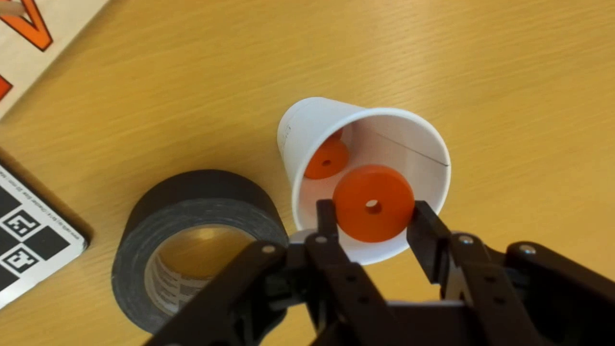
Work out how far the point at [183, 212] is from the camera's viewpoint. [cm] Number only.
21.9

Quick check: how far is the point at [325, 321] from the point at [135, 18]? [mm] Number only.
208

